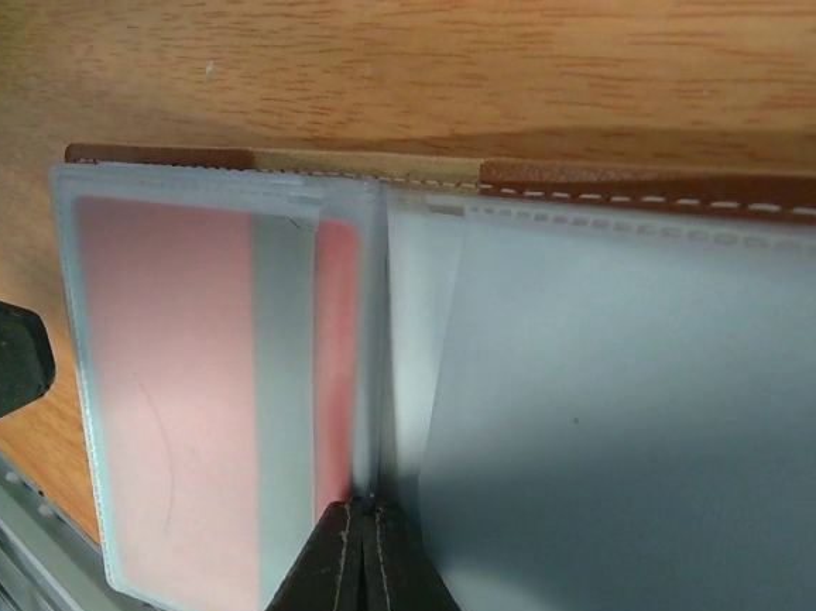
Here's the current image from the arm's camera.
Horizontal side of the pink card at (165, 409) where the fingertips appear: right
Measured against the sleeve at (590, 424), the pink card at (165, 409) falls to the left in the image.
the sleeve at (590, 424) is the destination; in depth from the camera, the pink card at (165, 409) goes closer
